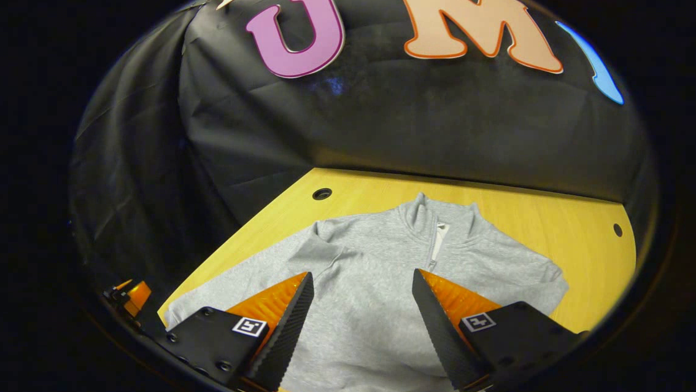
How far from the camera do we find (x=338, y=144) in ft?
1.685

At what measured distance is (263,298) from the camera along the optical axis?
0.099 meters

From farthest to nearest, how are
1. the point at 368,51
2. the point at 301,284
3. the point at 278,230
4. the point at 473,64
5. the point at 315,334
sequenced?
the point at 278,230 → the point at 368,51 → the point at 473,64 → the point at 315,334 → the point at 301,284

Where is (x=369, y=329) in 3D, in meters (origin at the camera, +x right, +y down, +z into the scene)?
(0.023, 0.190, 0.194)

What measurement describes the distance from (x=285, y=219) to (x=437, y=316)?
1.475 feet

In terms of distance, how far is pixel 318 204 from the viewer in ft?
1.665

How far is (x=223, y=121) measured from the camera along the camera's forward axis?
51.0cm

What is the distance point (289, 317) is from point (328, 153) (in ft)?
1.716

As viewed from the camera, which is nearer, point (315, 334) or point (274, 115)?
point (315, 334)

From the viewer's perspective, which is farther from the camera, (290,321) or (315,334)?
(315,334)

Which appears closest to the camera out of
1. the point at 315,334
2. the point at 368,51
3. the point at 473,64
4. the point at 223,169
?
the point at 315,334

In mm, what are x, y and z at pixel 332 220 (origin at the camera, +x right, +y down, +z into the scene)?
(-33, 59, 406)

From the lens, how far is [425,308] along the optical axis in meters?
0.103

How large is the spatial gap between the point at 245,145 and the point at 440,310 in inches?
26.40

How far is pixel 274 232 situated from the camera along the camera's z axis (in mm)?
438

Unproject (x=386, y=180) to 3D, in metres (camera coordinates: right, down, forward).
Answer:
(0.105, -0.047, 0.530)

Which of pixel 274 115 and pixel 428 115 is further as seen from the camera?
pixel 274 115

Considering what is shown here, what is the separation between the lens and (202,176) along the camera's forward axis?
65.2 centimetres

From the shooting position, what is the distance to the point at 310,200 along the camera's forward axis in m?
0.531

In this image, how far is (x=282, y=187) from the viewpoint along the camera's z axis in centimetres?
67.9

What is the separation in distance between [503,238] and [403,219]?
198 mm

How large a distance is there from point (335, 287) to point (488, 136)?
447 mm

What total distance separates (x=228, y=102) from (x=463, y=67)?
25.03 inches
